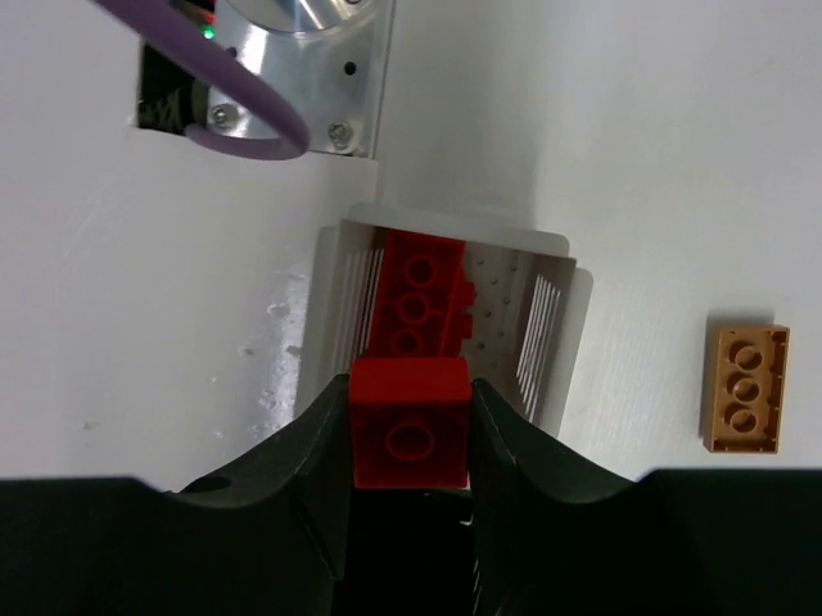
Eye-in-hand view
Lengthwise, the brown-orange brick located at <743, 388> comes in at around 65 mm.
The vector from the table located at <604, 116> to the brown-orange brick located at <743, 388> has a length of 150 mm.
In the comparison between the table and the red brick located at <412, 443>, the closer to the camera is the red brick.
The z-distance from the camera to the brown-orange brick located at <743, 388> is 248 mm.
